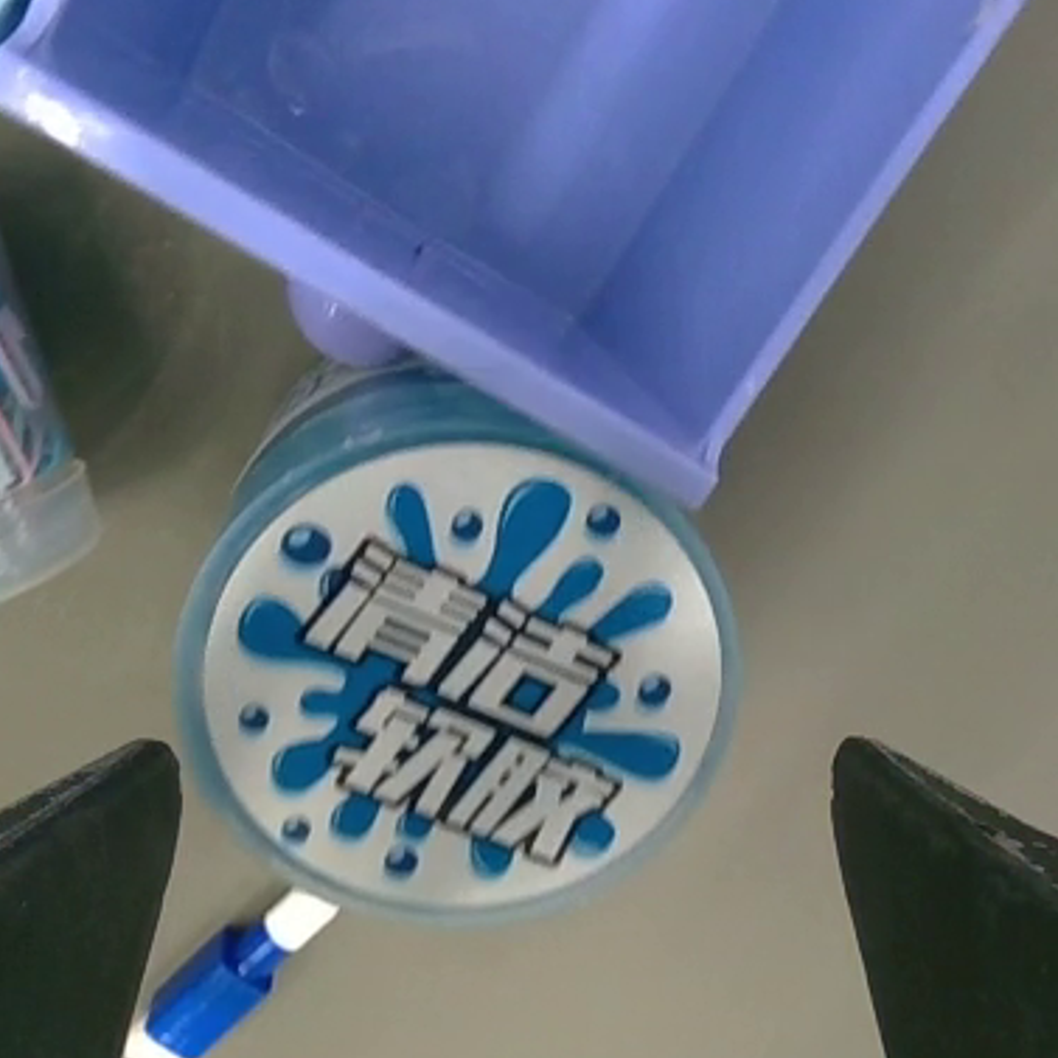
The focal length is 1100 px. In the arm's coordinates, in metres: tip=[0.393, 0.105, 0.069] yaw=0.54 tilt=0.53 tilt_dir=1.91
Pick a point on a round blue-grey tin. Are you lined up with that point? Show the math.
Round blue-grey tin: pixel (453, 669)
Going straight down, the gripper lands at: (502, 764)
Gap right in the picture ≈ -0.008 m
Gap up in the picture ≈ 0.022 m
Picture right, in the arm's axes = (cos(yaw), sin(yaw)) = (cos(0.54), sin(0.54)) = (0.858, 0.514)
Picture up, in the arm's axes = (-sin(yaw), cos(yaw)) = (-0.514, 0.858)
Move = gap right × picture right + gap up × picture up = -0.008 × (0.858, 0.514) + 0.022 × (-0.514, 0.858) = (-0.018, 0.015) m
New position = tip + move = (0.393, 0.105) + (-0.018, 0.015) = (0.375, 0.120) m
Length of the move = √((-0.018)² + 0.015²) = 0.023 m
Lined up (within 0.02 m)? 0.023 ≥ 0.02, so no
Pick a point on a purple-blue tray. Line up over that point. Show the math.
Purple-blue tray: pixel (531, 130)
Going straight down, the gripper lands at: (502, 764)
Gap right in the picture ≈ 0.009 m
Gap up in the picture ≈ 0.082 m
Picture right, in the arm's axes = (cos(yaw), sin(yaw)) = (cos(0.54), sin(0.54)) = (0.858, 0.514)
Picture up, in the arm's axes = (-sin(yaw), cos(yaw)) = (-0.514, 0.858)
Move = gap right × picture right + gap up × picture up = 0.009 × (0.858, 0.514) + 0.082 × (-0.514, 0.858) = (-0.034, 0.075) m
New position = tip + move = (0.393, 0.105) + (-0.034, 0.075) = (0.359, 0.180) m
Length of the move = √((-0.034)² + 0.075²) = 0.082 m
Already lined up (within 0.02 m)? 0.082 ≥ 0.02, so no
